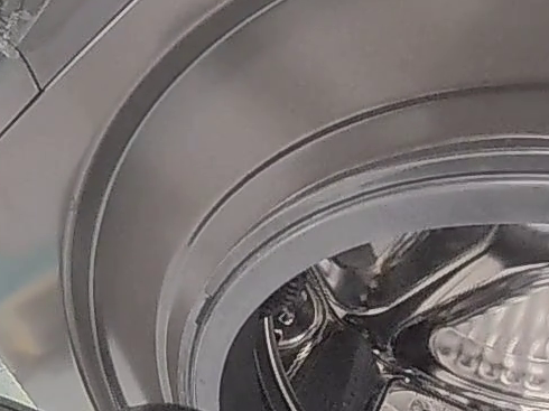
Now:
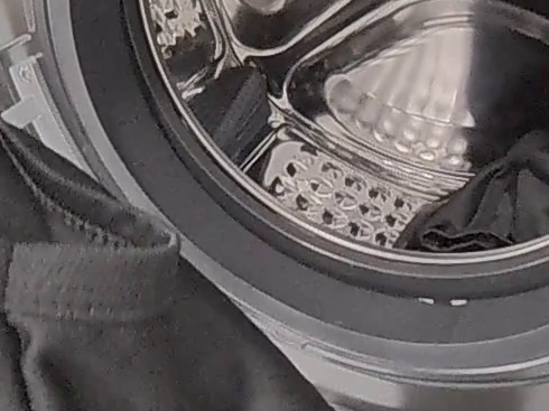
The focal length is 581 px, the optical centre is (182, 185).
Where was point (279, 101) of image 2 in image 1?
[385, 355]
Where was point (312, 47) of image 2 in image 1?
[415, 308]
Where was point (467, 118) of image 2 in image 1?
out of view
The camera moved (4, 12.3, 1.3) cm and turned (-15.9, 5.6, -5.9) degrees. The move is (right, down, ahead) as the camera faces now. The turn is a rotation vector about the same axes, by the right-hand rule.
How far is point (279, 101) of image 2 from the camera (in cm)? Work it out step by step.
In image 1: (385, 355)
Lens distortion: too large to triangulate
Estimated depth ≈ 61.8 cm
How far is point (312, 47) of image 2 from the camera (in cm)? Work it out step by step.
In image 1: (415, 308)
Lens distortion: too large to triangulate
Estimated depth ≈ 56.4 cm
